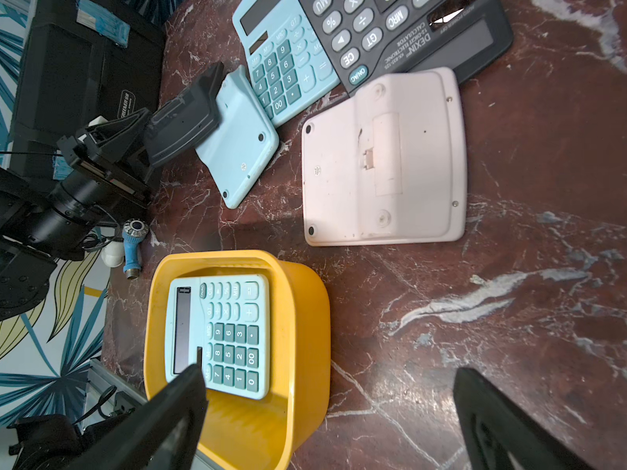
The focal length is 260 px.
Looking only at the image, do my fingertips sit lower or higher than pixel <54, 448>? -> Higher
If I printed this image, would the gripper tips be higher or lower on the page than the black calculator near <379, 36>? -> Lower
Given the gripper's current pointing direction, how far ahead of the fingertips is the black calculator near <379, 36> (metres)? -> 0.189 m
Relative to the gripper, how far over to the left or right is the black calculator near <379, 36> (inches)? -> Right 1.5 in
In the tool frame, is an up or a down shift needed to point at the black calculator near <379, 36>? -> Up
